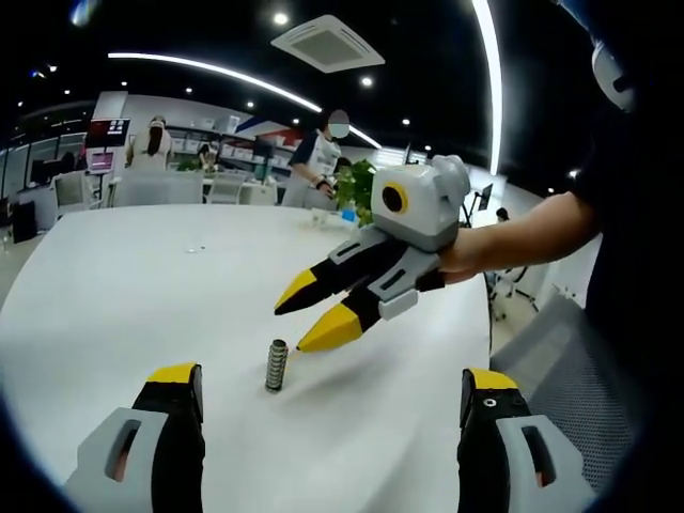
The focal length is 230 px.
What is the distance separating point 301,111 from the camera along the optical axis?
4.362 m

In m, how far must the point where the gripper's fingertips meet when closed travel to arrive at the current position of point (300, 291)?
0.087

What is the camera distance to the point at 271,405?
16.5 centimetres

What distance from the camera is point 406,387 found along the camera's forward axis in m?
0.222

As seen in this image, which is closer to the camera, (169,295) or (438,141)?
(169,295)

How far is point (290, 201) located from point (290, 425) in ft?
5.342

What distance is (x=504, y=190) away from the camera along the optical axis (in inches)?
143.41

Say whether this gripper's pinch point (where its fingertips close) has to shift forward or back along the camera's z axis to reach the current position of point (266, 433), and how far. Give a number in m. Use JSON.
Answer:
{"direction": "forward", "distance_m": 0.021}

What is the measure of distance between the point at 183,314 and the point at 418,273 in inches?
10.84

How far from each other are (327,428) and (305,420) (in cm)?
2.0

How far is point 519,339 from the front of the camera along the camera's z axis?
27.1 cm

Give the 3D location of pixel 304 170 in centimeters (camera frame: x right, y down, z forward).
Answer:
(-24.0, -66.0, 147.3)

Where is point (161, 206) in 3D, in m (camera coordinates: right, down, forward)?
(-0.773, -0.255, 0.744)

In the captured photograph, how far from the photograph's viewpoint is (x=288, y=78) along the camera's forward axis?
9.998 feet

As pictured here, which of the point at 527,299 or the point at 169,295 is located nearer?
the point at 169,295

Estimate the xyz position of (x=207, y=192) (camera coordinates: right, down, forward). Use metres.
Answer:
(-1.699, -0.938, 2.489)

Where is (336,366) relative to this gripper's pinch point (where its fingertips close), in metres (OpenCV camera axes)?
(-0.006, 0.055, 0.121)

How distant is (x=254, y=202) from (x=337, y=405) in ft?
10.154

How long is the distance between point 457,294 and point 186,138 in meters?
5.053

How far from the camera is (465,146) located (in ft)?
11.969

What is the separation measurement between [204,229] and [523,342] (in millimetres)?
800

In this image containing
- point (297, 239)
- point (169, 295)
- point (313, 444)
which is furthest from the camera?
point (297, 239)

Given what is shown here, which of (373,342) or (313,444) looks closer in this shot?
(313,444)

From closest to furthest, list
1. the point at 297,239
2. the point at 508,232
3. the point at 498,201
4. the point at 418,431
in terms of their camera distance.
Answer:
the point at 418,431 < the point at 508,232 < the point at 297,239 < the point at 498,201

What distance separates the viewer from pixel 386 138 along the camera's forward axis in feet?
15.079

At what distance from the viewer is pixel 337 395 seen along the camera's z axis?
19.5 centimetres

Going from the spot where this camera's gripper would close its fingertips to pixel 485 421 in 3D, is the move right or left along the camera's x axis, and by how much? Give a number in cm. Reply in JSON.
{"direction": "right", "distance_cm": 5.0}
